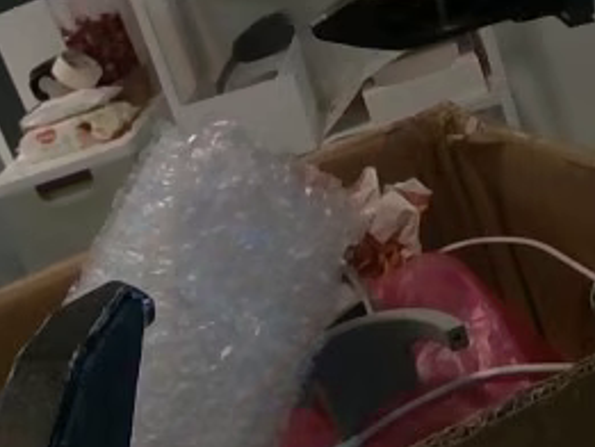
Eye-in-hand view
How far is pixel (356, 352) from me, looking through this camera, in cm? Approximately 31.3 cm
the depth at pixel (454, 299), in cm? Approximately 34.4 cm
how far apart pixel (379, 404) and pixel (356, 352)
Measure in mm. Approximately 19 mm
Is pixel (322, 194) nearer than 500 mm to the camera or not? Yes
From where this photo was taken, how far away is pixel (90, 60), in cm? Approximately 154.3 cm
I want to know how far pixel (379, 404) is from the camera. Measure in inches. Approximately 12.3 in
